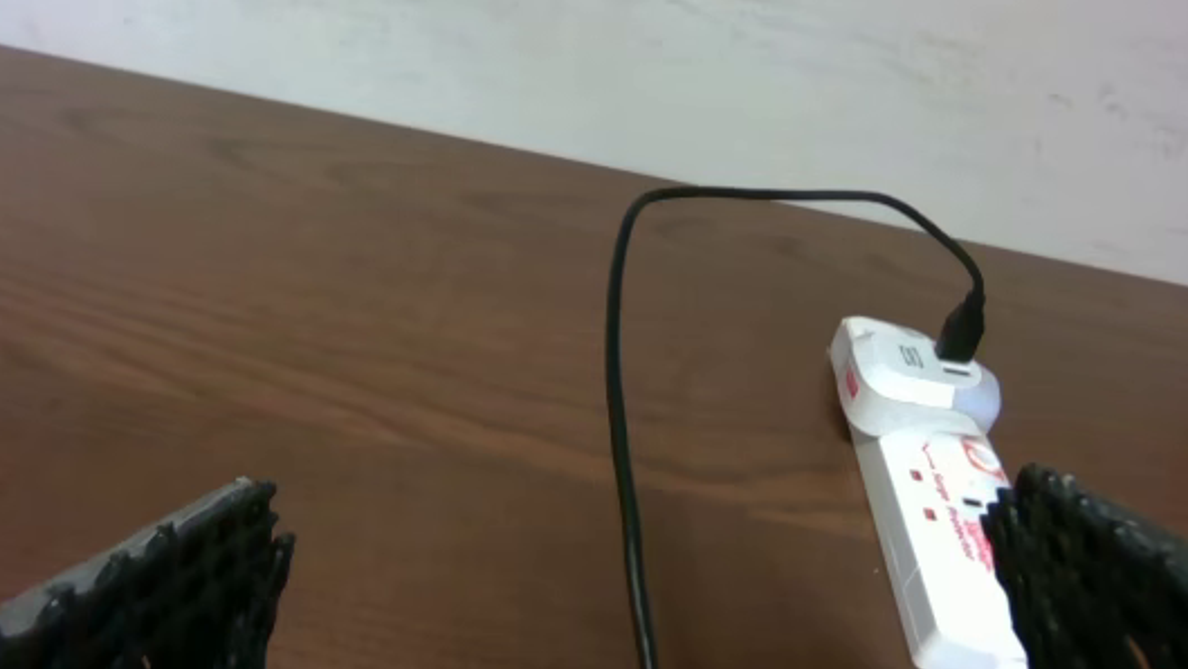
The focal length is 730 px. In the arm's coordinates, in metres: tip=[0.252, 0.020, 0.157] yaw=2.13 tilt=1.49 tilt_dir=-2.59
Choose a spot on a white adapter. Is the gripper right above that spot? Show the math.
White adapter: at (919, 398)
Going straight down, the gripper lands: below the image
Gap right in the image ≈ 0.153 m
Gap up in the image ≈ 0.199 m
Image right, in the arm's axes = (cos(yaw), sin(yaw)) = (cos(2.13), sin(2.13)) = (-0.531, 0.848)
Image up, in the arm's axes = (-sin(yaw), cos(yaw)) = (-0.848, -0.531)
Move = gap right × image right + gap up × image up = 0.153 × (-0.531, 0.848) + 0.199 × (-0.848, -0.531) = (-0.250, 0.024) m
Target = tip + move = (0.252, 0.020) + (-0.250, 0.024) = (0.002, 0.044) m
Distance to move = √((-0.250)² + 0.024²) = 0.251 m
Lined up (within 0.02 m)? 0.251 ≥ 0.02, so no
